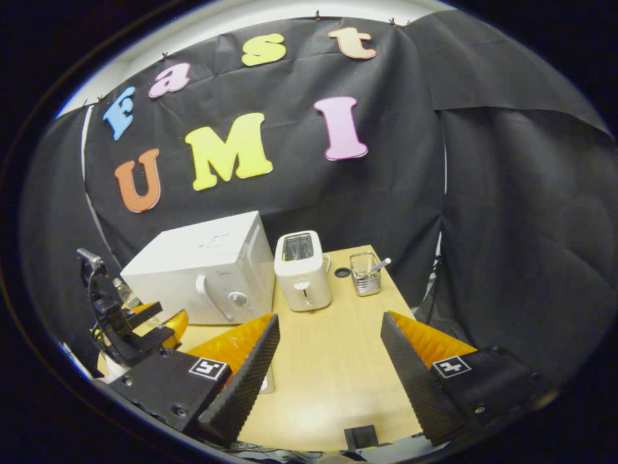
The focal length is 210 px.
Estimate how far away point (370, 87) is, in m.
0.60
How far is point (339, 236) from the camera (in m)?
0.89
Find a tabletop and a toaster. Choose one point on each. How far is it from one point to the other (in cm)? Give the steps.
Tabletop: at (333, 374), depth ≈ 34.4 cm
Toaster: at (302, 270), depth ≈ 47.6 cm
Difference across the image ≈ 25.2 cm
Depth difference = 47.6 - 34.4 = 13.2 cm
Distance = √(difference across the image² + depth difference²) = √(25.2² + 13.2²) = 28.4 cm
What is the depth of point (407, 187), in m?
0.81
